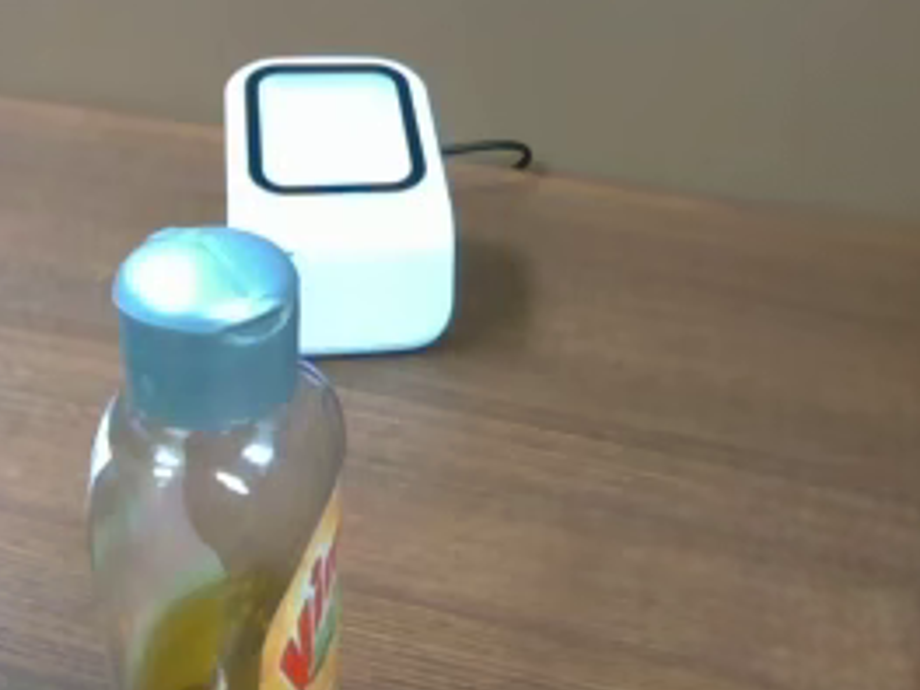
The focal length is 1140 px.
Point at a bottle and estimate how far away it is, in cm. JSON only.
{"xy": [218, 450], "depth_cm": 19.7}
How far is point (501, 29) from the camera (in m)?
0.618
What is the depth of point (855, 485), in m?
0.411
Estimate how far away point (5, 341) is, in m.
0.457
